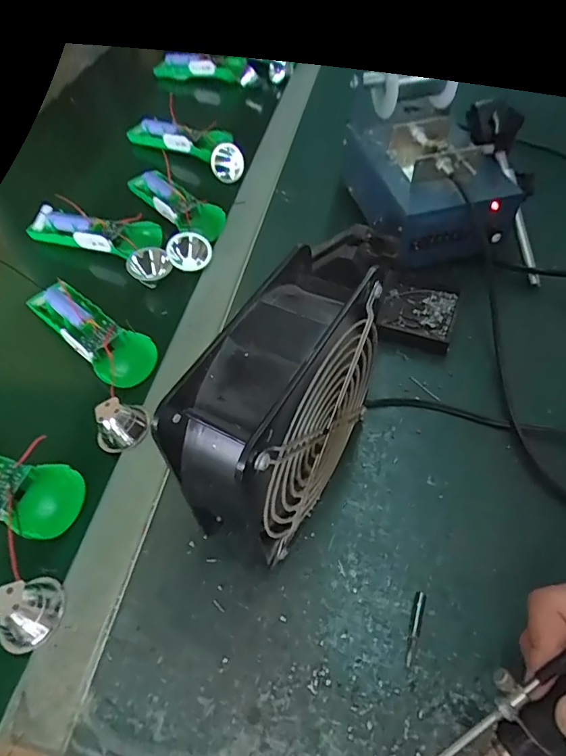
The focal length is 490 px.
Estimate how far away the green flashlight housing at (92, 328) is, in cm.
43.3
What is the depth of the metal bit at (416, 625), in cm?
28.9
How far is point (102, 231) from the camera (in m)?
0.486
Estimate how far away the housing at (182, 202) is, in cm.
51.3
